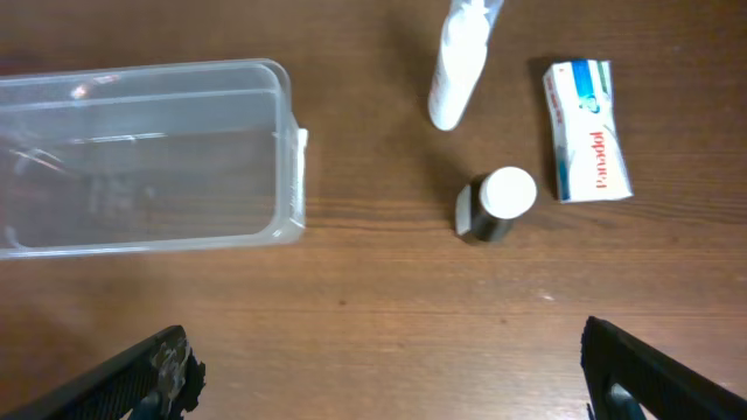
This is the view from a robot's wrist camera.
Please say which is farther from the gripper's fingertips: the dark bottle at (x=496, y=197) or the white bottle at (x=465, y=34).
The white bottle.
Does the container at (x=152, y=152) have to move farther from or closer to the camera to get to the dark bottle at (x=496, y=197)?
Closer.
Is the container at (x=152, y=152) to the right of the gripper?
No.
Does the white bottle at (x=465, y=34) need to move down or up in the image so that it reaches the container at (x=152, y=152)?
Down.
